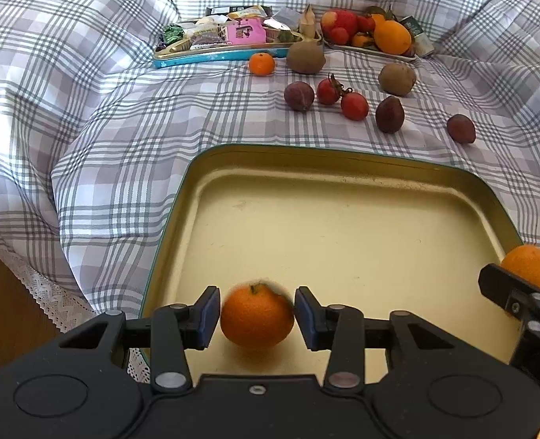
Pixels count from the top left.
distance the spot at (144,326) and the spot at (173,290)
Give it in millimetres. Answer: 116 mm
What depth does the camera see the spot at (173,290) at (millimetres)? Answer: 203 mm
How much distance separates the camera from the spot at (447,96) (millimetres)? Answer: 392 mm
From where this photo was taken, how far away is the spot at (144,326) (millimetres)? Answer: 91 mm
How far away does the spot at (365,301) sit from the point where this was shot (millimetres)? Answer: 214 mm
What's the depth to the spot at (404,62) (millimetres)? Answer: 448 mm
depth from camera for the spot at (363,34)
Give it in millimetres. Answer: 445 mm
